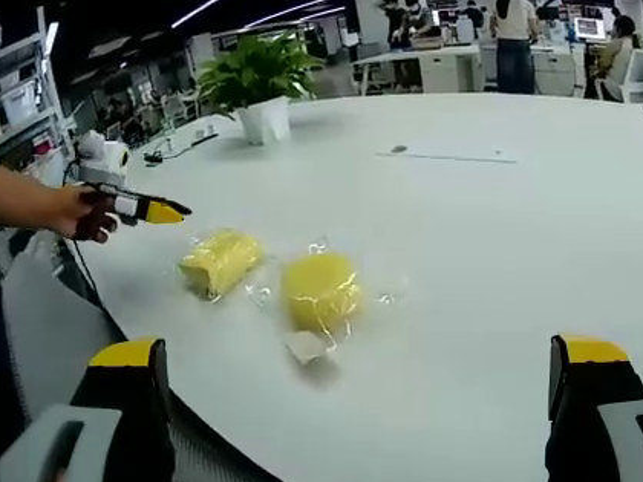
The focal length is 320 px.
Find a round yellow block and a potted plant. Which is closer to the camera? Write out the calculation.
Round yellow block: at (320, 289), depth ≈ 28.9 cm
Potted plant: at (253, 80), depth ≈ 78.1 cm
Depths: 28.9 < 78.1
Closer: round yellow block
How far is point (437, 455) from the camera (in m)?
0.166
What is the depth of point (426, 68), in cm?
314.6
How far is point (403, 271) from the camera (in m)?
0.354
